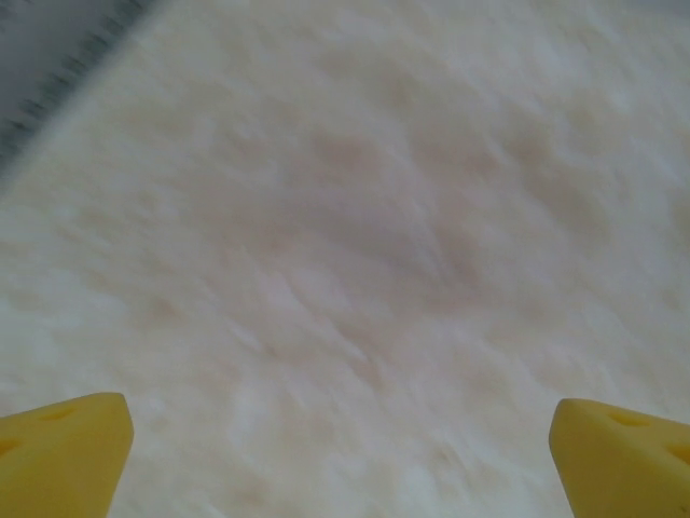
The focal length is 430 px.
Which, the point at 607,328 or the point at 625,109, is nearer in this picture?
the point at 607,328

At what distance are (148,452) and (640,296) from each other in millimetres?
337

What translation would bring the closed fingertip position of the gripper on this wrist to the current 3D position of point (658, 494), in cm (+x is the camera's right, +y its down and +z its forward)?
(4.8, 0.1, -2.9)

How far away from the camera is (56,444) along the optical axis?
7.1 centimetres

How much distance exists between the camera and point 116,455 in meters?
0.090

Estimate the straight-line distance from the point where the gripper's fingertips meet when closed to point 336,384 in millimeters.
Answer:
179

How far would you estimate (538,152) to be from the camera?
1.089ft

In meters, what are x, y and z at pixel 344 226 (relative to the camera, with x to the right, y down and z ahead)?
(0.005, -0.026, 0.307)

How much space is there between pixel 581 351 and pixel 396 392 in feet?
0.412

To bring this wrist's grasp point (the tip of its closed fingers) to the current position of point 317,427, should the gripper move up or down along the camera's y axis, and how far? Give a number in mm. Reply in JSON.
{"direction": "down", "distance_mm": 66}

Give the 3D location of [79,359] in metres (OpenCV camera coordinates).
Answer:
(-0.167, 0.063, 0.271)

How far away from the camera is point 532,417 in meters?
0.261

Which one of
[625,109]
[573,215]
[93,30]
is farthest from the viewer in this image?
[93,30]

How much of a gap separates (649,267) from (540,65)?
0.192 meters

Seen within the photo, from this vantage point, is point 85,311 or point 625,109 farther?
point 625,109

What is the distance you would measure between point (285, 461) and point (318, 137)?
233 millimetres

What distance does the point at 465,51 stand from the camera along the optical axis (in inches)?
14.56

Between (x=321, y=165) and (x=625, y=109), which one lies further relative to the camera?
(x=625, y=109)

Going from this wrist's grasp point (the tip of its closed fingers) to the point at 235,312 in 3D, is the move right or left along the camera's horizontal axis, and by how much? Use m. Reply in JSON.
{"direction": "left", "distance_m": 0.069}

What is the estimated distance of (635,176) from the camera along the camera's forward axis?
324 millimetres

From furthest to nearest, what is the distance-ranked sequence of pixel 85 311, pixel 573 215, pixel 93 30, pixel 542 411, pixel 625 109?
pixel 93 30 → pixel 625 109 → pixel 573 215 → pixel 85 311 → pixel 542 411

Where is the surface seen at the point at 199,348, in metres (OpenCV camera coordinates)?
(-0.089, 0.055, 0.275)

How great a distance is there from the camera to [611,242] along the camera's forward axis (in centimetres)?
30.4

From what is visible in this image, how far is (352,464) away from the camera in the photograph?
0.821 feet

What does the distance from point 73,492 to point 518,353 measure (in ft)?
0.851

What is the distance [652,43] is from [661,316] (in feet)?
0.839

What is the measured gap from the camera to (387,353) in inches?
10.80
